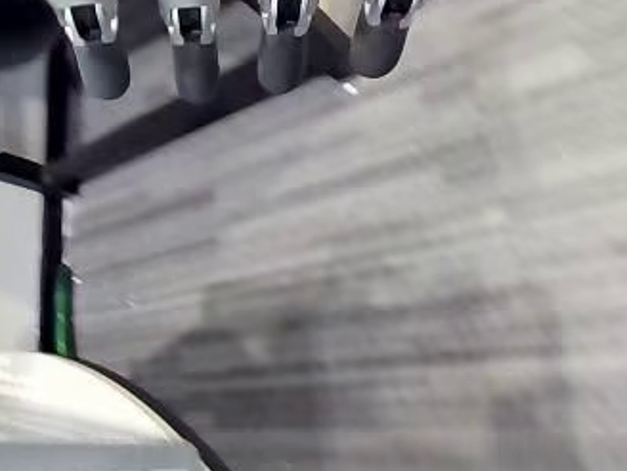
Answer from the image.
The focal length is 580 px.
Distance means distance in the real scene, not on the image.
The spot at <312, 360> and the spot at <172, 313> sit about 24 cm from each other.
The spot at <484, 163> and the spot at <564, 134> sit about 8 cm from each other.
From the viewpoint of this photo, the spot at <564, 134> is 66 cm away.
